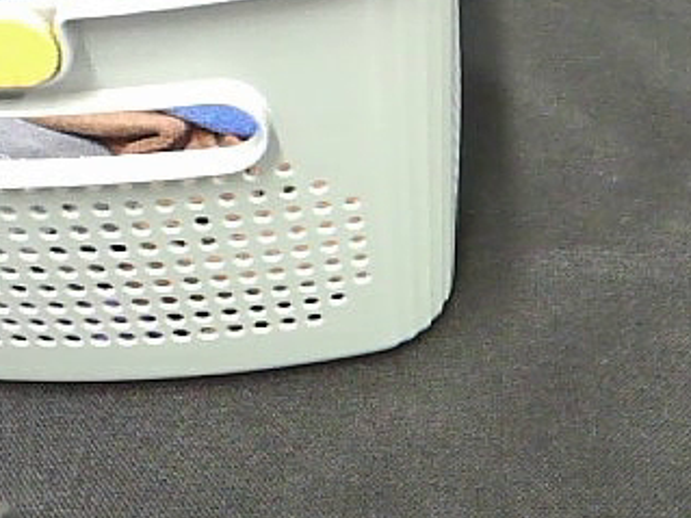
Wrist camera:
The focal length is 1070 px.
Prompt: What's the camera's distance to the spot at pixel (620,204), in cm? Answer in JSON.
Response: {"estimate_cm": 49.5}

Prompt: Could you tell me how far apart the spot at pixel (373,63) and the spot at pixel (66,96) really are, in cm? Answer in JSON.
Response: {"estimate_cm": 9.0}

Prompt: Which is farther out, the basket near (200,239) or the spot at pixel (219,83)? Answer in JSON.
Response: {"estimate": "basket near (200,239)"}

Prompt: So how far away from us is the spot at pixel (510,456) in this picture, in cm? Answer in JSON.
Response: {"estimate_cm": 41.0}

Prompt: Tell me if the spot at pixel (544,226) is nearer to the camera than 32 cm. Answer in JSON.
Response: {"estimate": false}

